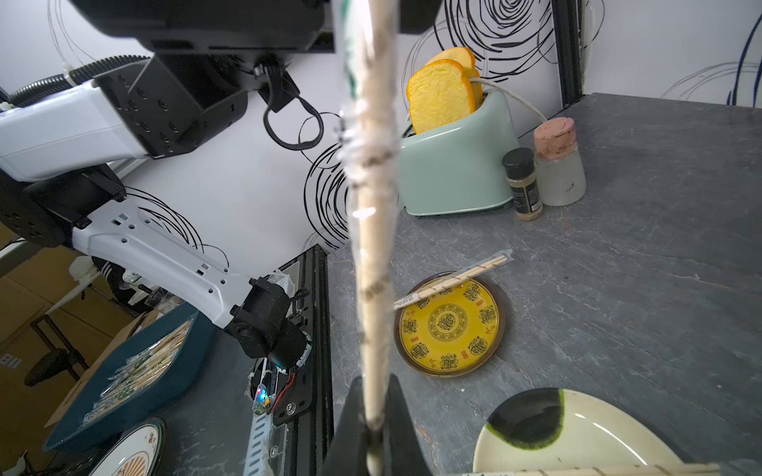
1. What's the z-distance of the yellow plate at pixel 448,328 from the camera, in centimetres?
36.2 centimetres
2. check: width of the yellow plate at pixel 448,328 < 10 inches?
yep
